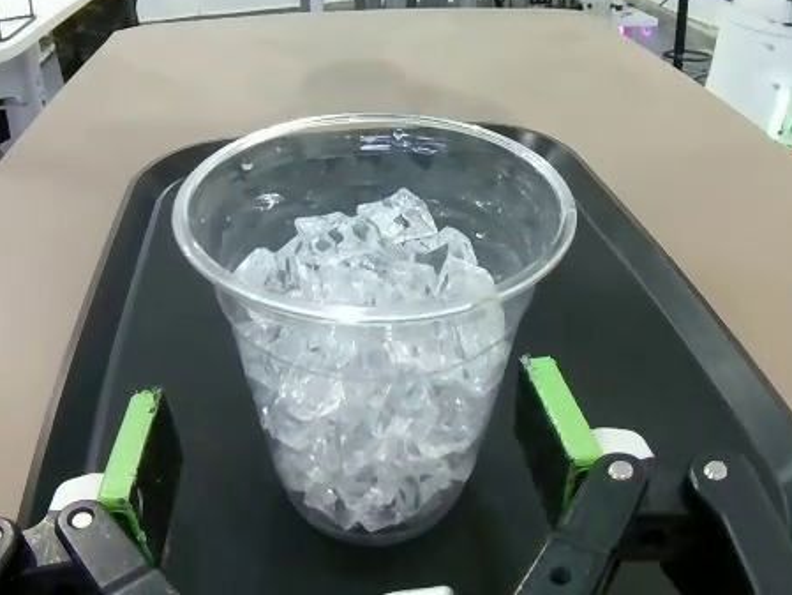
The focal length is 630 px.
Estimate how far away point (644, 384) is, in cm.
23.0
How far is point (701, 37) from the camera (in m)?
3.45
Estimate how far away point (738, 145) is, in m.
0.41
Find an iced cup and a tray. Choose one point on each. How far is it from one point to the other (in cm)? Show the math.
Iced cup: pixel (376, 392), depth ≈ 13.2 cm
Tray: pixel (650, 361), depth ≈ 23.9 cm
Difference across the image ≈ 12.1 cm
Depth difference = 23.9 - 13.2 = 10.7 cm
Straight-line distance = √(difference across the image² + depth difference²) = √(12.1² + 10.7²) = 16.2 cm
